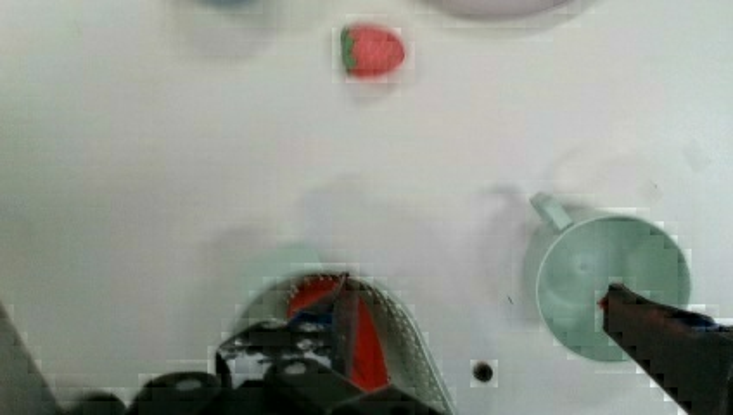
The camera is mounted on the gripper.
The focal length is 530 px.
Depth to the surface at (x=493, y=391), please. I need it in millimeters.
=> 480 mm
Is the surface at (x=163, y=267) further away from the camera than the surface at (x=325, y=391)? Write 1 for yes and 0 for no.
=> 1
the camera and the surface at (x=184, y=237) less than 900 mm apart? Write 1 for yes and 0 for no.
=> 1
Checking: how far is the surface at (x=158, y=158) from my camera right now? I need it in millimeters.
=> 462 mm
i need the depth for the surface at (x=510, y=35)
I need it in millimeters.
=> 492 mm
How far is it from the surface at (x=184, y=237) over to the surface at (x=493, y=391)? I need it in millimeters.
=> 305 mm
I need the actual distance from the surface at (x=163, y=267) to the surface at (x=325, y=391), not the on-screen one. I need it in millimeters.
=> 405 mm
